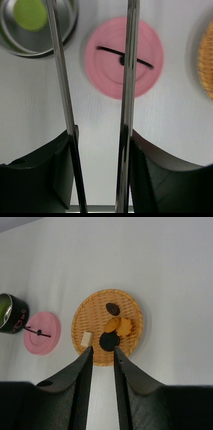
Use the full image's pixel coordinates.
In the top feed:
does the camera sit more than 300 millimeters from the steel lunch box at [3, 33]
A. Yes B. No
B

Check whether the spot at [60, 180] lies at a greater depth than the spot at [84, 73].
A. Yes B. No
B

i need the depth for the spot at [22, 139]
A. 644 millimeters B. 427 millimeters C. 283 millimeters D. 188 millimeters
C

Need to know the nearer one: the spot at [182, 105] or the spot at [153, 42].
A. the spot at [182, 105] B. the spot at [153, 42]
B

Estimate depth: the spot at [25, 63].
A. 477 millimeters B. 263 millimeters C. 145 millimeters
B

